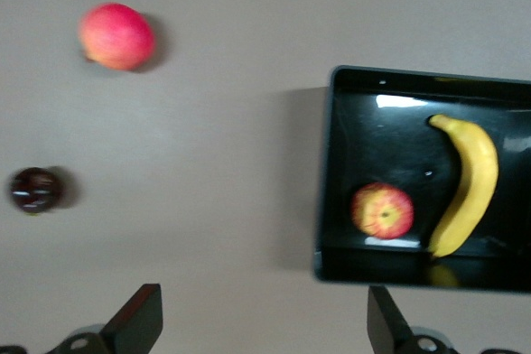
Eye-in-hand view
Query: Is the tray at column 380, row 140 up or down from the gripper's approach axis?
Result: Up
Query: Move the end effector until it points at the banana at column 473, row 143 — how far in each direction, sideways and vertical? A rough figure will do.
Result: Right: 249 mm; up: 74 mm
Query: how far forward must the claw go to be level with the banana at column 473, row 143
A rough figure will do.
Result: 289 mm
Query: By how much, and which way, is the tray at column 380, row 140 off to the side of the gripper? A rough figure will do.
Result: Right: 138 mm
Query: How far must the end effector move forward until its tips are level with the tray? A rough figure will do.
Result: 321 mm
